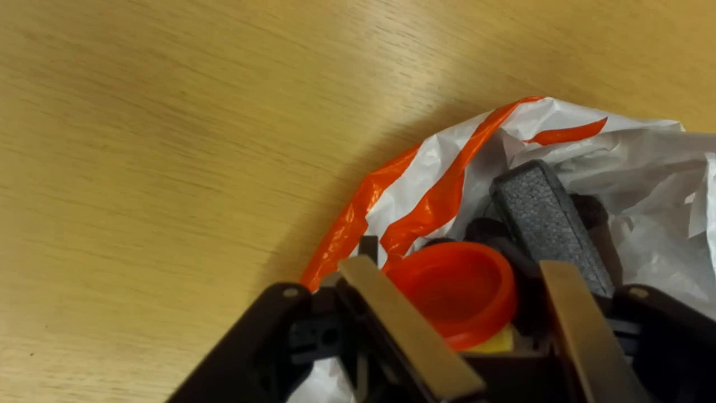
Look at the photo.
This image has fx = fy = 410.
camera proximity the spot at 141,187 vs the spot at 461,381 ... spot at 461,381
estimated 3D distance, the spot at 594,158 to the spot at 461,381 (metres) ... 0.225
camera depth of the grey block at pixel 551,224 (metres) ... 0.222
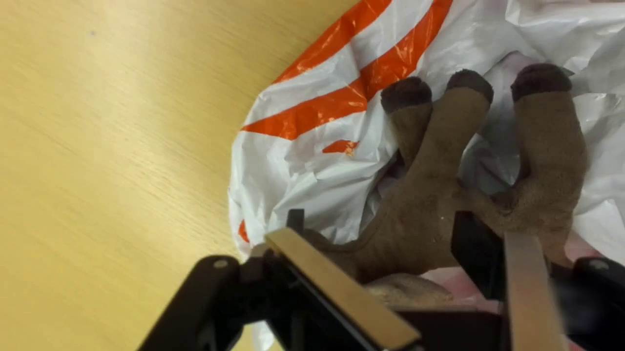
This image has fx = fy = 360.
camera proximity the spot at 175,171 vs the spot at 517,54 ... spot at 517,54
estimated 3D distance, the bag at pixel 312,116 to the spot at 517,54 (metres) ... 0.139
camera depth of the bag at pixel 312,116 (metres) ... 0.258
